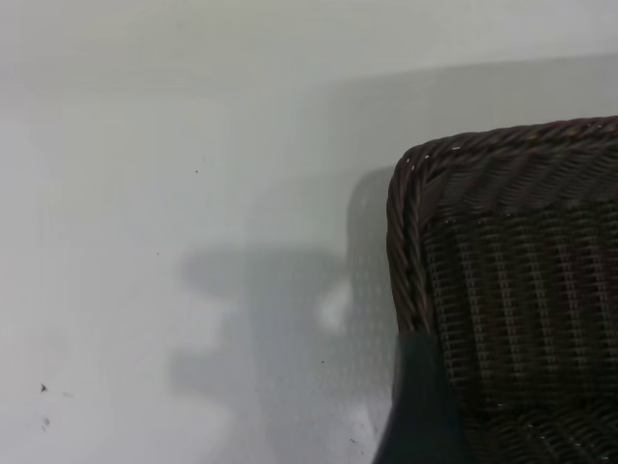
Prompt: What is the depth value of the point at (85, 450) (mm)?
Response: 363 mm

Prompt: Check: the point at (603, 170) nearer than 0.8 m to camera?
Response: yes

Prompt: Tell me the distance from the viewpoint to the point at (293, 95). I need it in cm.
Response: 40.0 cm

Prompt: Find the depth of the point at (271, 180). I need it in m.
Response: 0.392 m

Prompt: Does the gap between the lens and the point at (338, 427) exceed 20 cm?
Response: yes

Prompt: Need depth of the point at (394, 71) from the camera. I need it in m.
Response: 0.406 m

